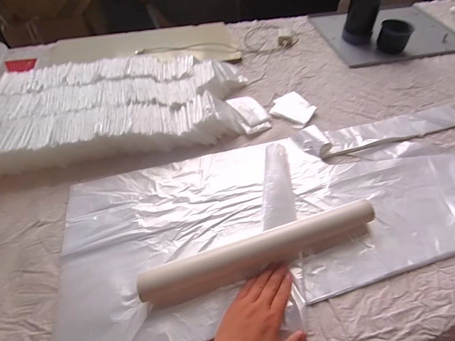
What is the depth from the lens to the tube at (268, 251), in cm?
41.7
